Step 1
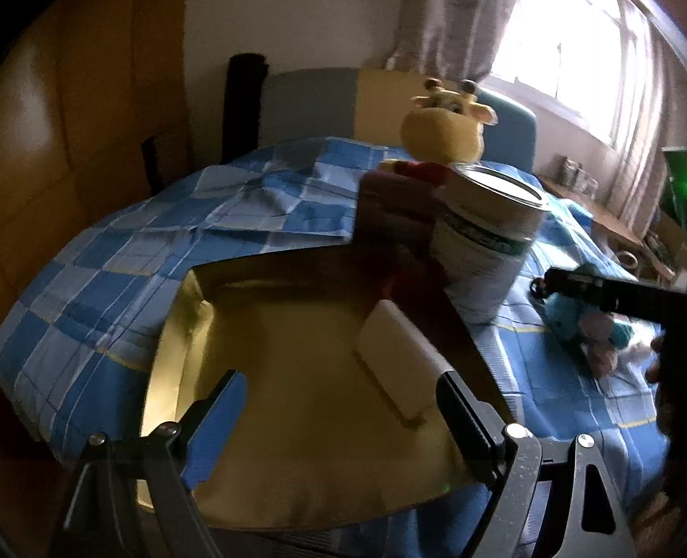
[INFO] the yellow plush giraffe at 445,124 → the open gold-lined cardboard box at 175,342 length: 38.3 cm.
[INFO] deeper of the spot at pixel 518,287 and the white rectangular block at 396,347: The spot at pixel 518,287.
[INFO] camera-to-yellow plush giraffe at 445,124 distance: 27.1 cm.
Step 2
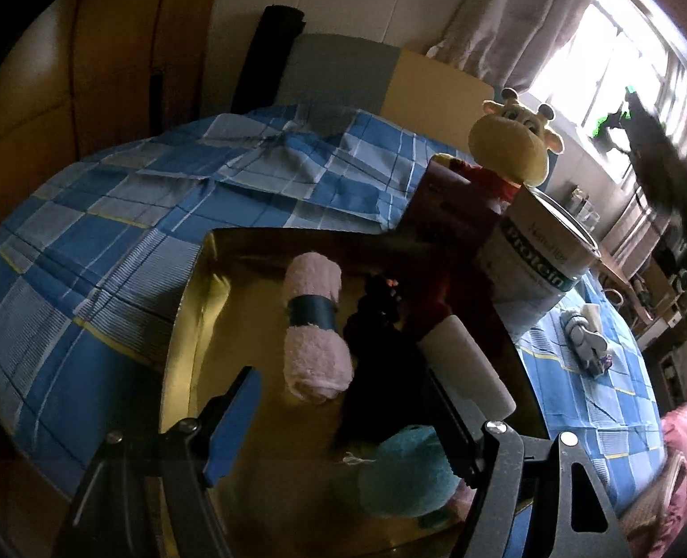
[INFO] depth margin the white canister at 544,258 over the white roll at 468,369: 3.0 cm.
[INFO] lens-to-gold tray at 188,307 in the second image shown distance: 18.4 cm.
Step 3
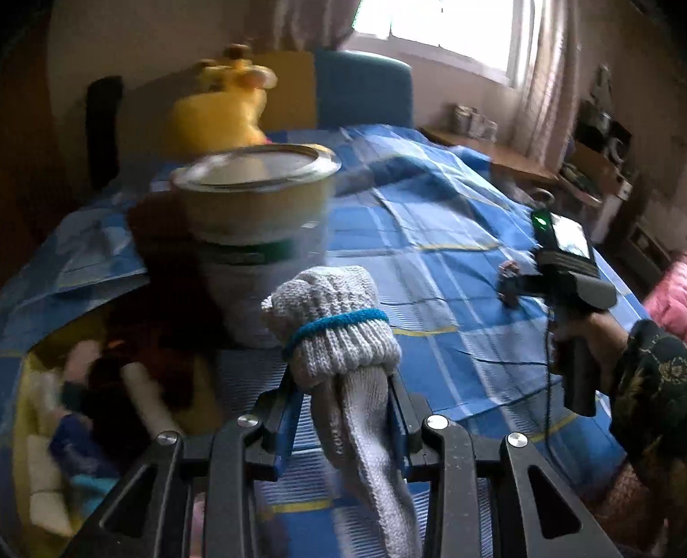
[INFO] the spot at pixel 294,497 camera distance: 14.9 cm.
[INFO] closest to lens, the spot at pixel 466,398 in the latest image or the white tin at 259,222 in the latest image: The white tin at 259,222 in the latest image.
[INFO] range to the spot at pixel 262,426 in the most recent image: 7.3 cm.
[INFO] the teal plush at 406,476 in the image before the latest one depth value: 11.7 cm.
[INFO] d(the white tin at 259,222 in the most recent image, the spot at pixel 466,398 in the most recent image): 23.5 cm.
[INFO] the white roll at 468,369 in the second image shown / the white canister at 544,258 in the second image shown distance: 14.1 cm.
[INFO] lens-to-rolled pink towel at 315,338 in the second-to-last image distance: 19.1 cm.
